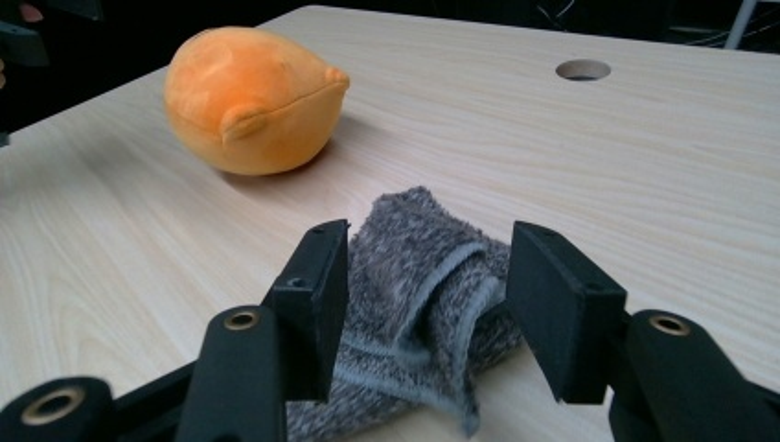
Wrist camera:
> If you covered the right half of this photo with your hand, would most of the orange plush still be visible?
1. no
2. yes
2
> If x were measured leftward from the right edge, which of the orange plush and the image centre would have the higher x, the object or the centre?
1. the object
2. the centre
1
